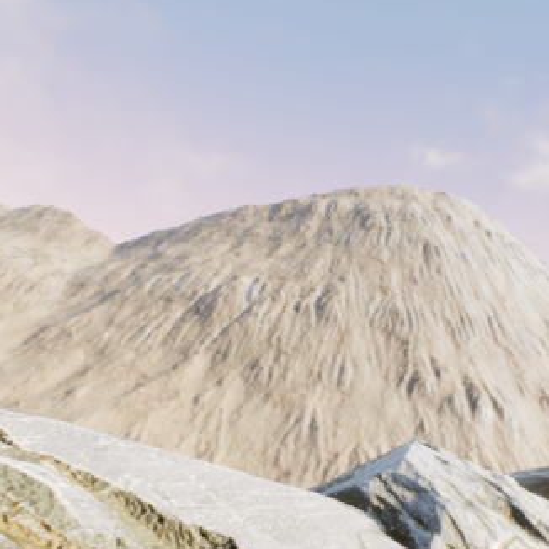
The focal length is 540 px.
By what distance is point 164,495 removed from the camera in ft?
43.2

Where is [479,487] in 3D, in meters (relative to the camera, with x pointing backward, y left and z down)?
(-19.60, -8.14, 8.46)

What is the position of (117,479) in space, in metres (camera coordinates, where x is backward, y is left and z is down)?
(-13.11, 3.85, 5.09)

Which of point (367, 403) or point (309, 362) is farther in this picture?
point (309, 362)

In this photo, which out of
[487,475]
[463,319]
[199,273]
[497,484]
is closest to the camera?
[497,484]

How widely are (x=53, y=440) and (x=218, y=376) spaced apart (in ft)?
128

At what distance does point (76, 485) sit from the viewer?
12.5 m

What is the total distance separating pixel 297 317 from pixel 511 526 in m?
44.0

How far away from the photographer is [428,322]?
6006 centimetres

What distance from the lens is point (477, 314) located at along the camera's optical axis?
2499 inches

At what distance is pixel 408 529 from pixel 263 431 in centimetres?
2938

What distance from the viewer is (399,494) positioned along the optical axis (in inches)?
697

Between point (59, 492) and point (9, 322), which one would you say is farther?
point (9, 322)

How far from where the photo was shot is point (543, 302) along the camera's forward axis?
241 feet

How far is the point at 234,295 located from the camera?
6461cm

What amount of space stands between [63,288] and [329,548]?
7233 cm

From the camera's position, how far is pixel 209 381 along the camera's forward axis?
169 ft

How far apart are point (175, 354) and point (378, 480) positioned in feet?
132

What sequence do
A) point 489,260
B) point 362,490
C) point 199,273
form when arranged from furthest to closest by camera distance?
1. point 489,260
2. point 199,273
3. point 362,490

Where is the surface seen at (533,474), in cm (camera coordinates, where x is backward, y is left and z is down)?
(-2999, -1587, 1220)

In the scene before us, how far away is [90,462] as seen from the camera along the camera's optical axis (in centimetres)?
1336

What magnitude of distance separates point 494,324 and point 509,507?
4696cm

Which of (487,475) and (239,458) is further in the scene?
(239,458)
